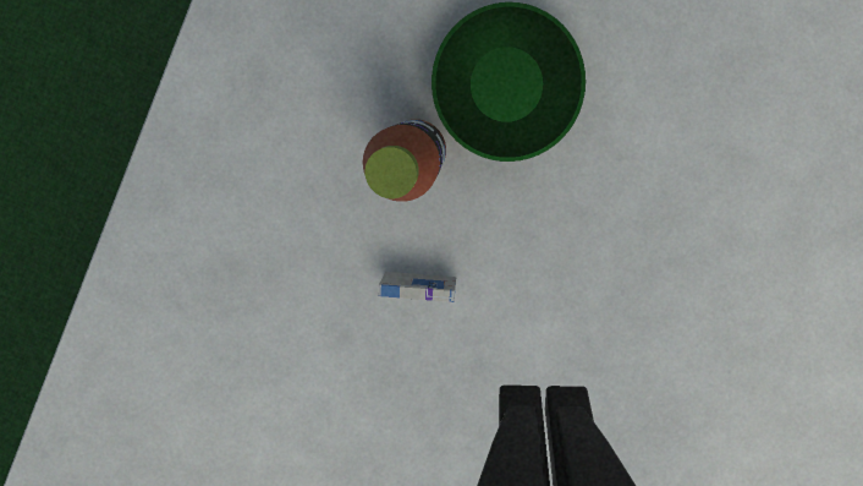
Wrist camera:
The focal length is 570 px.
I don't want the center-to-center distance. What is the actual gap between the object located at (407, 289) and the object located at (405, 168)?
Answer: 82 millimetres.
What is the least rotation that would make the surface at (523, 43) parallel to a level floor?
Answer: 42°.
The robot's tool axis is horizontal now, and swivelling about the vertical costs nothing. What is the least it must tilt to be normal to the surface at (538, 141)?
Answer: 39°.
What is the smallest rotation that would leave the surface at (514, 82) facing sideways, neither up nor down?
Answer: 90°.
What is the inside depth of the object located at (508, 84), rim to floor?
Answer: 28 millimetres.
